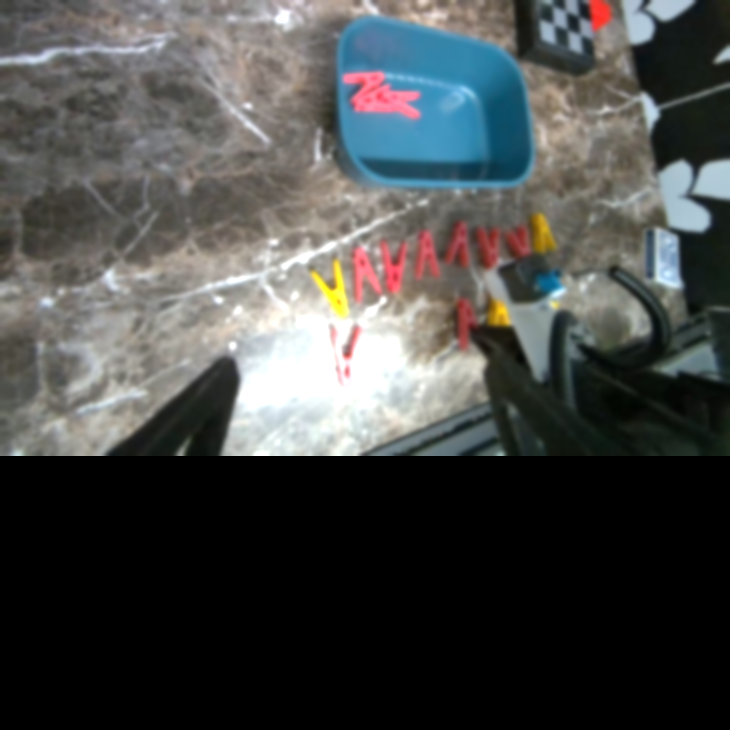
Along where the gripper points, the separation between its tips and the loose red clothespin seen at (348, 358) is 11.5 cm.
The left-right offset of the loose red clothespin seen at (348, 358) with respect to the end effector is 1.1 cm left.
